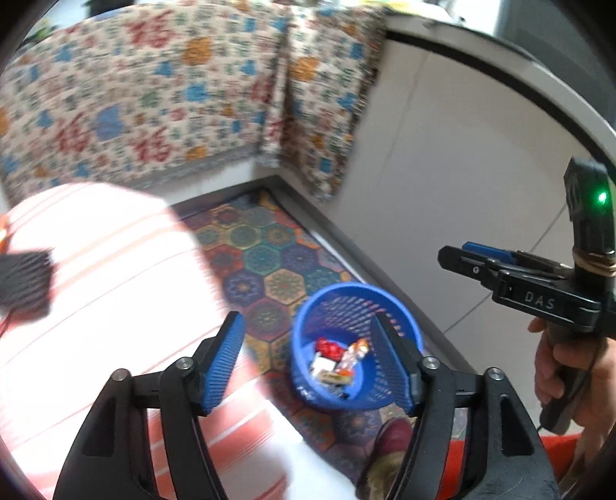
**Need depth of the surface at x=381, y=182 from the camera. No need to be exact.**
58 cm

**the surface at x=411, y=285 vs the surface at x=248, y=230, which is further away**
The surface at x=248, y=230

**Estimate the real-world distance between the surface at x=248, y=230 and the surface at x=483, y=308. No need to be exact.**
80 cm

**Determine whether the surface at x=483, y=308 or the surface at x=359, y=254 is closer to the camera.**
The surface at x=483, y=308

**What is the distance between the camera and the surface at x=374, y=90? No need to be exact.**
46 cm

**Estimate the real-world distance between the surface at x=381, y=182 and the surface at x=250, y=284. No need to be exact.**
48 cm

**Let me know the depth of the surface at x=250, y=284. No need to be exact.**
71 cm

